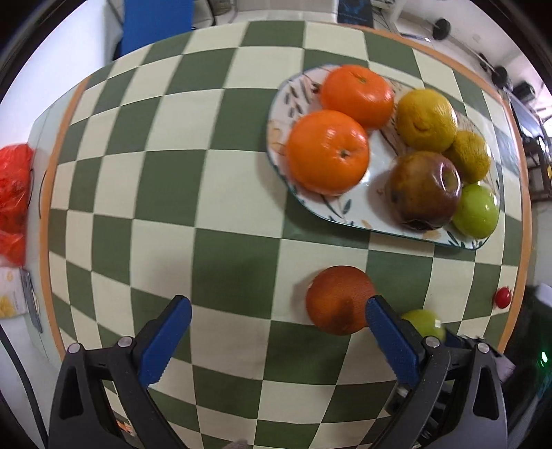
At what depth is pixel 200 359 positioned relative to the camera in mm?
191

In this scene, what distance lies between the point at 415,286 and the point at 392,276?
3.2 cm

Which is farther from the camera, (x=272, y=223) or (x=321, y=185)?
(x=272, y=223)

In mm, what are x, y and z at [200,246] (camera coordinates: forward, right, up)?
(189, -72, -12)

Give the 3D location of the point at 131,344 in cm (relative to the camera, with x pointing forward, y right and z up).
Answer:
(6.0, -5.7, -4.3)

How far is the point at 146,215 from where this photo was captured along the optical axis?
0.192 meters

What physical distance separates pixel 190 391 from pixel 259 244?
0.209m

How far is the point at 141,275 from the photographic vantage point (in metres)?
0.193

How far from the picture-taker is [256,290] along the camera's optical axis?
0.187 m

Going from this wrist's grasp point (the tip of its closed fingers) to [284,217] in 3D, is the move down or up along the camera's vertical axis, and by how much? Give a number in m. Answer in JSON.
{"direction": "up", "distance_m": 0.050}

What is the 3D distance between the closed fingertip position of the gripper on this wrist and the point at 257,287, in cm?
6.1

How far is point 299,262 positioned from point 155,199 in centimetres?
15.8

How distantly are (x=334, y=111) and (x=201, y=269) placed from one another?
0.174 m

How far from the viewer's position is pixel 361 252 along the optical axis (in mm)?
183

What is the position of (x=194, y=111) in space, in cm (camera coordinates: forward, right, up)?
(18.9, -9.0, 13.4)

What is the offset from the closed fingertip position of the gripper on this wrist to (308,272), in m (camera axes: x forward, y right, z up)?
(0.055, 0.028, 0.001)

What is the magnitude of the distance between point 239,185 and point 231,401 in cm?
24.5

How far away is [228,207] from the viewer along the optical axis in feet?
0.616

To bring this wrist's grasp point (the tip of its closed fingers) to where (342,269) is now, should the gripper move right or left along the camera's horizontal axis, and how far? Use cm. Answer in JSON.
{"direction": "right", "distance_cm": 4.8}

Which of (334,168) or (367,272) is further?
(367,272)

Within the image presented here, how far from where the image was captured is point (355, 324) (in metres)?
0.134

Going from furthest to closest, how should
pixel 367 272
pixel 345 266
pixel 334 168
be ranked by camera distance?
pixel 367 272, pixel 345 266, pixel 334 168

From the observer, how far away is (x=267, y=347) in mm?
188

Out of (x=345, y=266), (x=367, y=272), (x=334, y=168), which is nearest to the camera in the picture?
(x=334, y=168)

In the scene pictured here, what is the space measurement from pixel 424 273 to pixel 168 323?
0.741 feet

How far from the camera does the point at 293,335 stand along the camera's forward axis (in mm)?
186

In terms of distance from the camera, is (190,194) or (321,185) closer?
(321,185)
